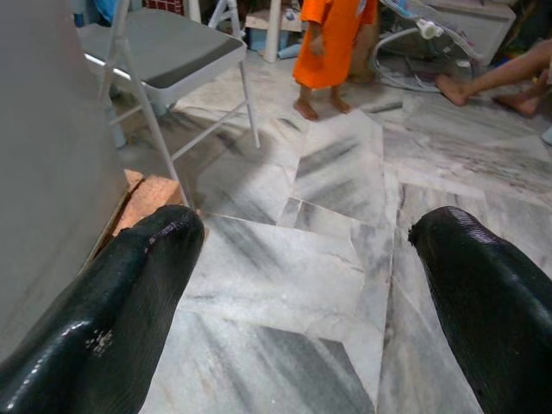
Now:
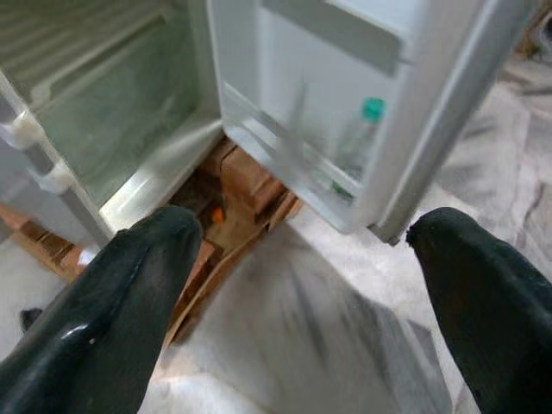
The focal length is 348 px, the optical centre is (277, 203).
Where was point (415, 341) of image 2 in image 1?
[331, 357]
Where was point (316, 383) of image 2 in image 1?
out of view
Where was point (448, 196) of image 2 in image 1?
[332, 213]
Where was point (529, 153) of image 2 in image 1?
[388, 161]
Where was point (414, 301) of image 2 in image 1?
[323, 319]
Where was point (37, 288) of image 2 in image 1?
out of view
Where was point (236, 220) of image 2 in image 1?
hidden
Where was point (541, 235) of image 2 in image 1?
hidden
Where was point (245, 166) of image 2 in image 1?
hidden
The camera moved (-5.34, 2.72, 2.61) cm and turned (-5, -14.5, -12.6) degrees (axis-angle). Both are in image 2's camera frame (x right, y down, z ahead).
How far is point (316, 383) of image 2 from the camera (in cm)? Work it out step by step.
In image 1: out of view, so can't triangulate
Depth: about 74.2 cm
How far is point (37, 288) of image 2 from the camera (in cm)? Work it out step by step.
In image 1: out of view, so can't triangulate
Depth: about 83.4 cm
